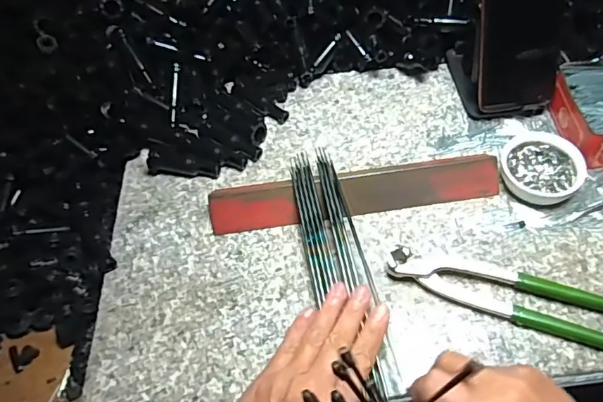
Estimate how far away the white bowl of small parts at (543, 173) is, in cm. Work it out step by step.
Endpoints: (499, 168), (587, 168)
Physical size: about 8.1 cm
Apparent size = 587 - 499 = 88 px
Focal length: about 510 px
Distance = focal length * physical size / apparent size = 510 * 8.1 / 88 = 46.9 cm
